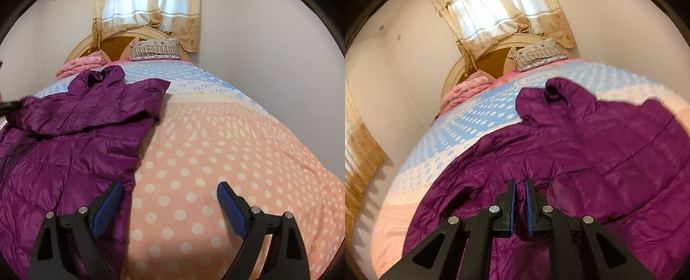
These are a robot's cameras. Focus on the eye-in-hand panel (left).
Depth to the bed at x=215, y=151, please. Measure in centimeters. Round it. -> 16 cm.
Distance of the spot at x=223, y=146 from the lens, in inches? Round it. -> 7 in.
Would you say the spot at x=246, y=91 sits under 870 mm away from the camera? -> No.
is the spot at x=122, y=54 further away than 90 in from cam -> No.
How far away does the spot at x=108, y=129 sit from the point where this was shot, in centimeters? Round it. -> 17 cm.
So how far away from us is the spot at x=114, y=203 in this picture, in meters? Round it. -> 0.09 m.
